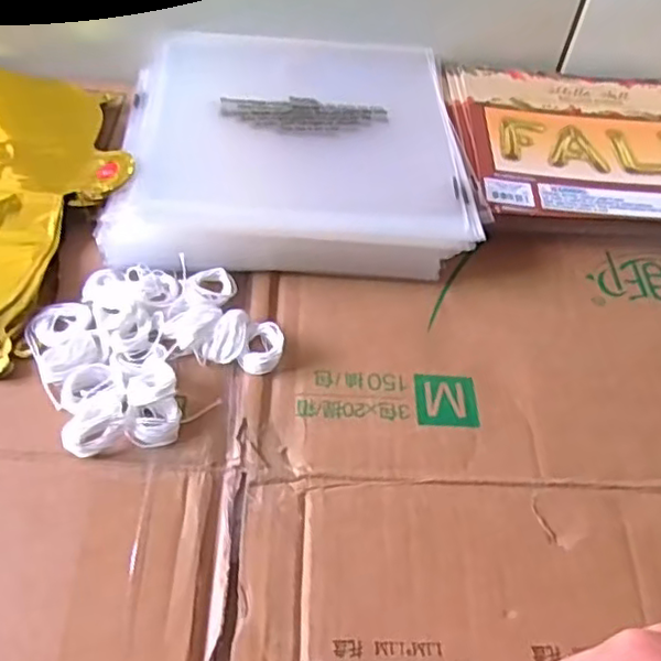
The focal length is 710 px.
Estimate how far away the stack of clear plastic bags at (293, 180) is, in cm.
48.7
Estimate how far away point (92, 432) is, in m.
0.350
